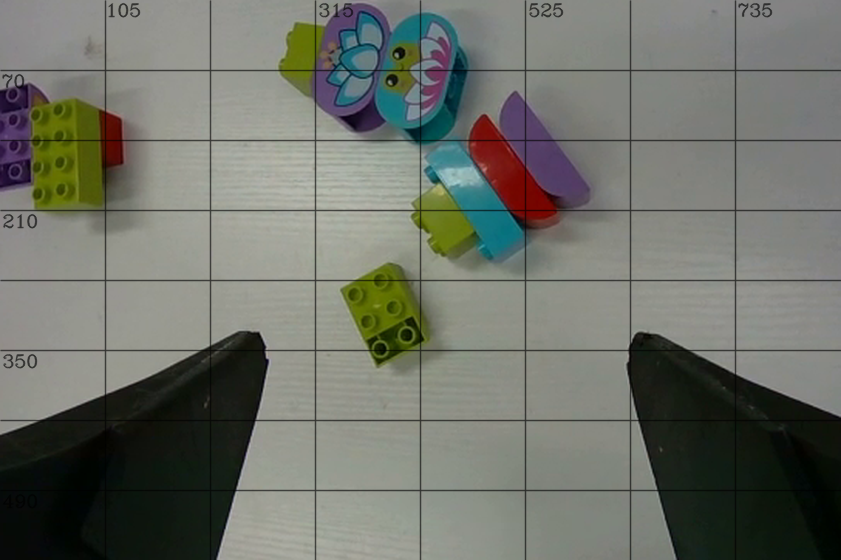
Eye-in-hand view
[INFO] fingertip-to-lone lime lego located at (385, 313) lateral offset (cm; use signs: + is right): -3
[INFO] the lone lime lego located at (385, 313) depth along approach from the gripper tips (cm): 11
